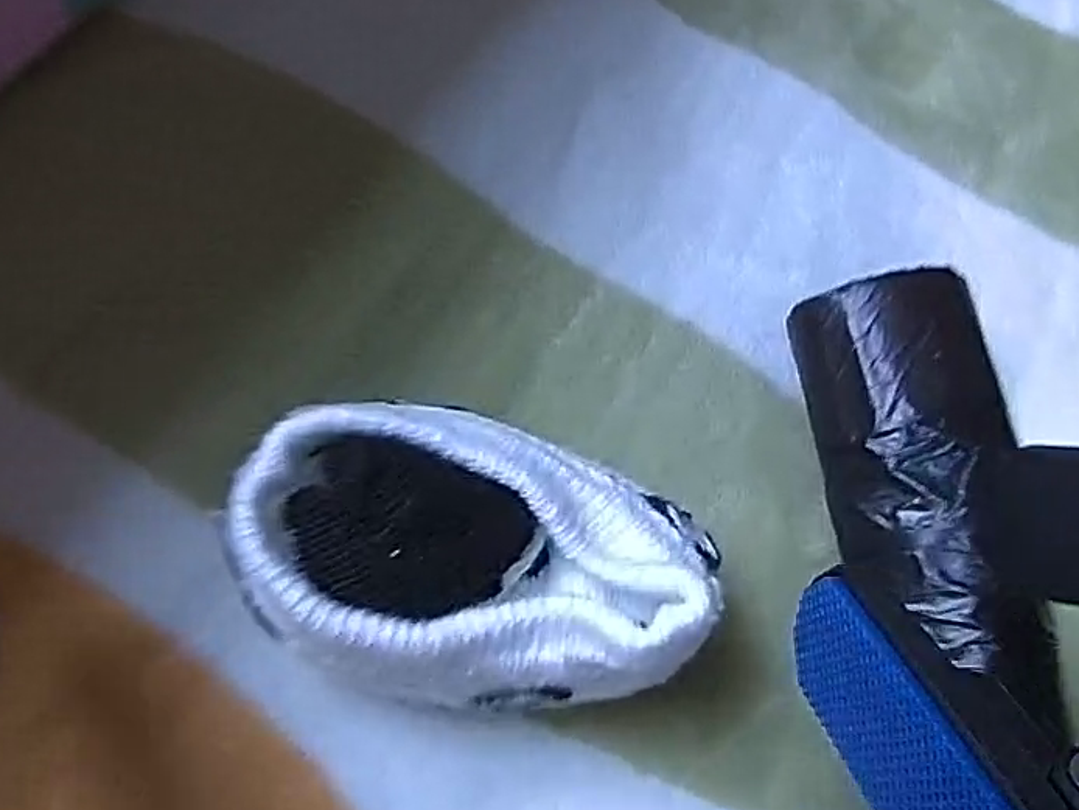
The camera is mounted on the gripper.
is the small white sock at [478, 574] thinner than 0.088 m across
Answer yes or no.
Yes.
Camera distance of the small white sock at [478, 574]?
114 mm.
